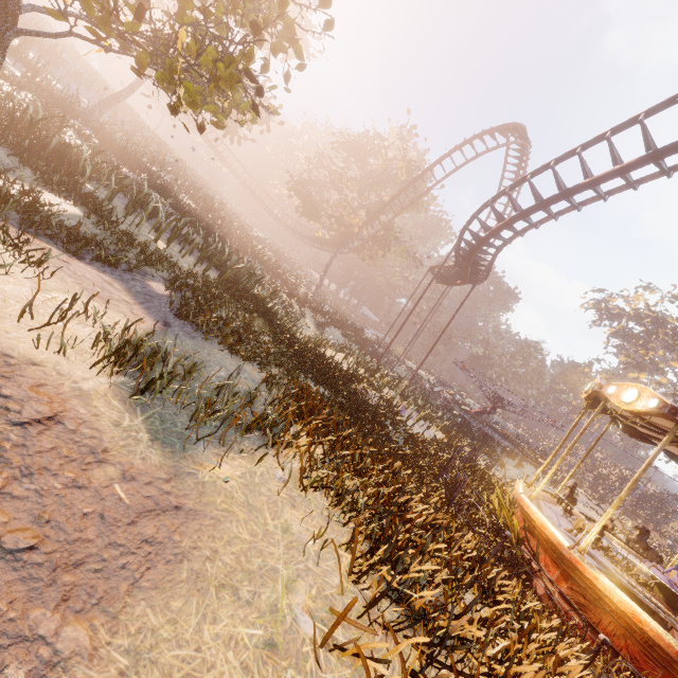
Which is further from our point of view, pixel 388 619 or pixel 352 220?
pixel 352 220

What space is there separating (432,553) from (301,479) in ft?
5.31

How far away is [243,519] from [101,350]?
2.30m

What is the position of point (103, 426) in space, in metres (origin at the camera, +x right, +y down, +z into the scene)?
(-1.92, 0.71, 2.76)

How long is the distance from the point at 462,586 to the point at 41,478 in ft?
12.4

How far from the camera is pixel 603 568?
7.65 meters

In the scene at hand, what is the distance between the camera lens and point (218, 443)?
3453 mm

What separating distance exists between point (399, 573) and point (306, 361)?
9227 millimetres

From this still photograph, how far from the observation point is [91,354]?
11.7 ft

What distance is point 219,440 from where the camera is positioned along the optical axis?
3.46 meters

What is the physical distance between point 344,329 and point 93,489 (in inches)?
1068

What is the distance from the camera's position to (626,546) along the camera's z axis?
11453mm

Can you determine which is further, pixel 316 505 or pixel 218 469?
pixel 316 505

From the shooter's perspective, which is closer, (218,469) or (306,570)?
(306,570)

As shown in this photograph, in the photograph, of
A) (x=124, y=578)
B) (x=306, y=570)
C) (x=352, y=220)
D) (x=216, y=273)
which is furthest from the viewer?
(x=352, y=220)

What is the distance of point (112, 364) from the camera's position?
11.2 ft

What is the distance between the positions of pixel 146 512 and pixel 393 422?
10785 millimetres

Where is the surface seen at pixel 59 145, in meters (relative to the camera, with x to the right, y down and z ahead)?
(-7.36, -5.10, 8.94)

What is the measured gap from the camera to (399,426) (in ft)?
43.3

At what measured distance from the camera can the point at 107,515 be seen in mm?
2107

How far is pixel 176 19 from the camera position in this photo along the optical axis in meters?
3.42

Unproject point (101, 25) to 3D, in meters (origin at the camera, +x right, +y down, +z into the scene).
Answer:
(-2.35, -3.09, 3.35)

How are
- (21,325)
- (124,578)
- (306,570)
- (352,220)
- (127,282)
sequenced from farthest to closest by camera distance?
(352,220) > (127,282) > (21,325) > (306,570) > (124,578)
